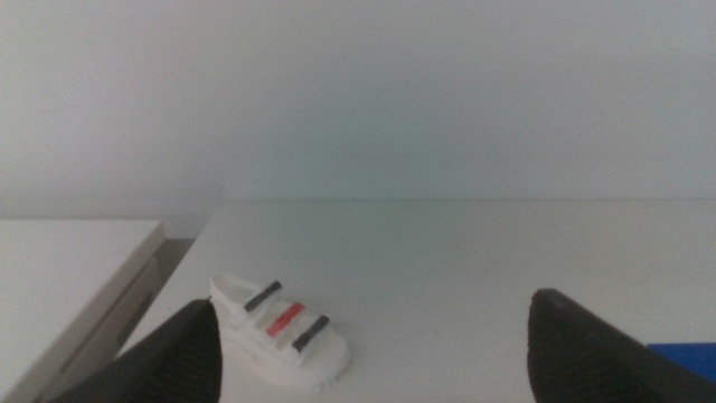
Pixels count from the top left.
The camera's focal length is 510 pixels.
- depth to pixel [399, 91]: 60.0 cm
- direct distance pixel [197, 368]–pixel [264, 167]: 56.2 cm
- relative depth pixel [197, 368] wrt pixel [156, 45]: -48.5 cm
